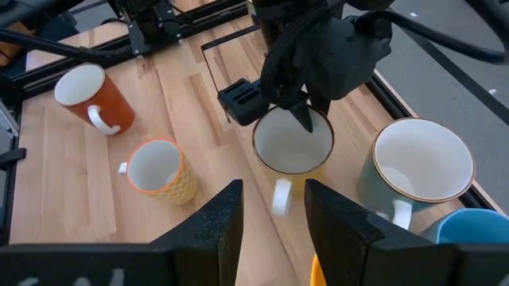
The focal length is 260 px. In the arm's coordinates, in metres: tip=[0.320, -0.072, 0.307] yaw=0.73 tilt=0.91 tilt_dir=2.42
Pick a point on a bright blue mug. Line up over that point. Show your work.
Bright blue mug: at (477, 231)
Going straight down, the gripper lands at: (292, 263)
Error right in the image: about 0.201 m
Error up in the image: about 0.022 m
Image right, in the arm's axes = (cos(yaw), sin(yaw)) = (cos(0.73), sin(0.73)) = (0.745, 0.667)
Image up, in the arm's axes = (-sin(yaw), cos(yaw)) = (-0.667, 0.745)
Move = error right * image right + error up * image up = 0.201 * (0.745, 0.667) + 0.022 * (-0.667, 0.745) = (0.135, 0.150) m
Goal = tip + move = (0.320, -0.072) + (0.135, 0.150) = (0.455, 0.078) m
Distance to move = sqrt(0.135^2 + 0.150^2) = 0.202 m
Lined up before the move (within 0.02 m)? 0.202 >= 0.02, so no
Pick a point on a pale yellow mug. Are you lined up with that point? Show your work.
Pale yellow mug: at (293, 147)
Going straight down, the gripper lands at: (292, 263)
Error right in the image: about 0.012 m
Error up in the image: about 0.111 m
Image right, in the arm's axes = (cos(yaw), sin(yaw)) = (cos(0.73), sin(0.73)) = (0.745, 0.667)
Image up, in the arm's axes = (-sin(yaw), cos(yaw)) = (-0.667, 0.745)
Move = error right * image right + error up * image up = 0.012 * (0.745, 0.667) + 0.111 * (-0.667, 0.745) = (-0.065, 0.091) m
Goal = tip + move = (0.320, -0.072) + (-0.065, 0.091) = (0.255, 0.019) m
Distance to move = sqrt((-0.065)^2 + 0.091^2) = 0.112 m
Lined up (within 0.02 m)? 0.112 >= 0.02, so no
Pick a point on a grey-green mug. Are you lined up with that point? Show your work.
Grey-green mug: at (413, 170)
Going straight down, the gripper lands at: (292, 263)
Error right in the image: about 0.130 m
Error up in the image: about 0.072 m
Image right, in the arm's axes = (cos(yaw), sin(yaw)) = (cos(0.73), sin(0.73)) = (0.745, 0.667)
Image up, in the arm's axes = (-sin(yaw), cos(yaw)) = (-0.667, 0.745)
Move = error right * image right + error up * image up = 0.130 * (0.745, 0.667) + 0.072 * (-0.667, 0.745) = (0.049, 0.140) m
Goal = tip + move = (0.320, -0.072) + (0.049, 0.140) = (0.369, 0.068) m
Distance to move = sqrt(0.049^2 + 0.140^2) = 0.148 m
Lined up (within 0.02 m)? 0.148 >= 0.02, so no
